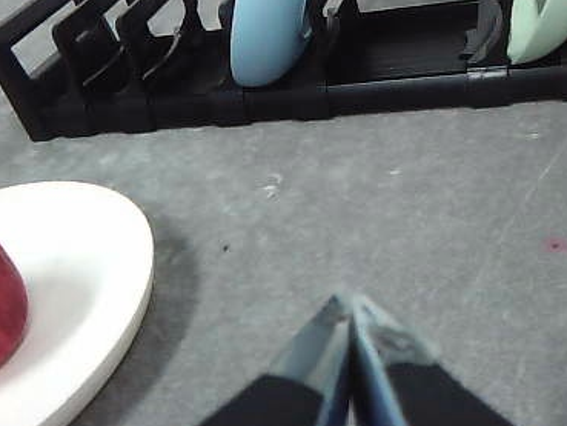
Can you tell how far the spot at x=497, y=285 is from the camera? Measure in centimeters. Tell me briefly.
Estimated at 28.4 centimeters.
what depth is the spot at x=105, y=402 at
Measure in centimeters. Tell me briefly.
Approximately 29.9 centimeters.
How far back from the lens is the spot at x=94, y=102? Measure in centimeters. Tell me briefly.
48.2 centimeters, roughly.
